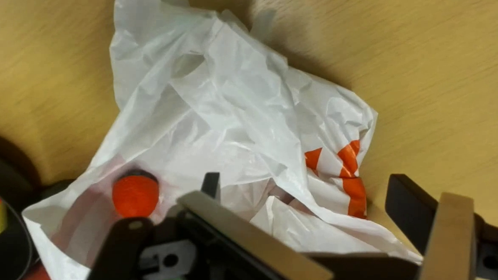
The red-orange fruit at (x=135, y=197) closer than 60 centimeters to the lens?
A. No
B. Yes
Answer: B
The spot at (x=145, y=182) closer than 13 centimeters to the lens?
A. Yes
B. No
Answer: B
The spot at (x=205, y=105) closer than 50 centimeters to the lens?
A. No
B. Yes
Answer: B
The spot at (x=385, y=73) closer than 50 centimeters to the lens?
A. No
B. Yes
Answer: B
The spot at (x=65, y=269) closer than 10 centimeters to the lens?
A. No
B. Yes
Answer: A
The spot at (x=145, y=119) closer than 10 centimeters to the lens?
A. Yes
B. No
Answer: B
